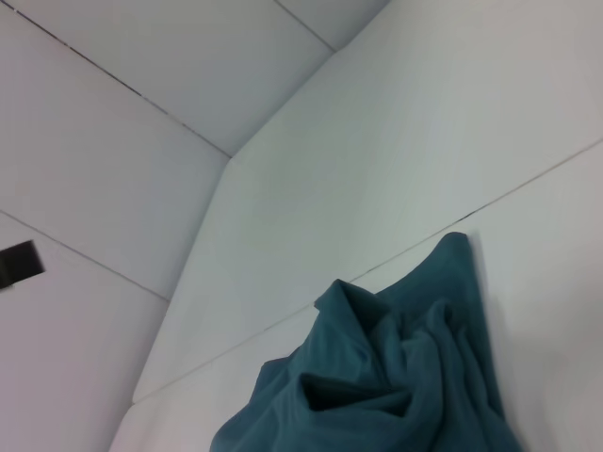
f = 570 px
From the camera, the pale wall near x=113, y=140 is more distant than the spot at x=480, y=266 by 73 cm.
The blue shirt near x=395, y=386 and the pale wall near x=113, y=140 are 95 cm apart.
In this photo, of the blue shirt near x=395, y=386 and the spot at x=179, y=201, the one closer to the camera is the blue shirt near x=395, y=386.
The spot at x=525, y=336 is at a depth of 34 cm.
